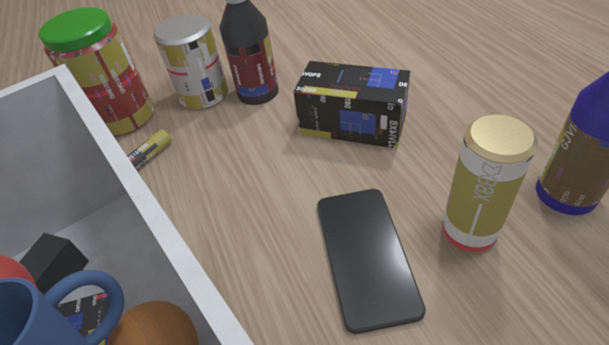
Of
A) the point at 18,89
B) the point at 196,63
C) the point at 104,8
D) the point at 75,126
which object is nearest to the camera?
the point at 18,89

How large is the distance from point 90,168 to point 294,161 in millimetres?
226

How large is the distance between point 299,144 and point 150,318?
0.925 feet

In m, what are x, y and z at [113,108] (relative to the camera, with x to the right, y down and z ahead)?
(-0.246, -0.083, 0.539)

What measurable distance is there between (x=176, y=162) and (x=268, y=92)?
0.524 feet

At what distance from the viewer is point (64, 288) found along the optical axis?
0.26 m

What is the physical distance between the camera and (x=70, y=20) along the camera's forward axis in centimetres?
49.9

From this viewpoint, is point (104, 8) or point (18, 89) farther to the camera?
point (104, 8)

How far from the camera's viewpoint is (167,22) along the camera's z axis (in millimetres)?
549

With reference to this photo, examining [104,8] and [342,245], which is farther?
[104,8]

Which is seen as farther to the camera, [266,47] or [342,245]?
[266,47]

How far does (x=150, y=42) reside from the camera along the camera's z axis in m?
0.74

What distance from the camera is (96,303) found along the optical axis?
37.5 centimetres

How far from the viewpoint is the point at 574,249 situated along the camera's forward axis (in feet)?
1.30

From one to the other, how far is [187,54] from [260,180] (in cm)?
18.7

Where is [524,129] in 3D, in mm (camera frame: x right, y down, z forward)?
(169, -33, 322)

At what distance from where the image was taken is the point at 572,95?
1.771 ft

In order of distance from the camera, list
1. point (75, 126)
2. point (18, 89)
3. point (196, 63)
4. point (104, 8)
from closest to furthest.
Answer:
point (18, 89), point (75, 126), point (196, 63), point (104, 8)

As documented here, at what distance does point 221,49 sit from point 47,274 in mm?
442

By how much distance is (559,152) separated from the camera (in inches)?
15.51

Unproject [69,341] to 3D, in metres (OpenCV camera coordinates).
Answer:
(-0.143, 0.103, 0.255)

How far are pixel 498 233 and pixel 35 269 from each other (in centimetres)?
42.9

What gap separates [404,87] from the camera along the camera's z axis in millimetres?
473
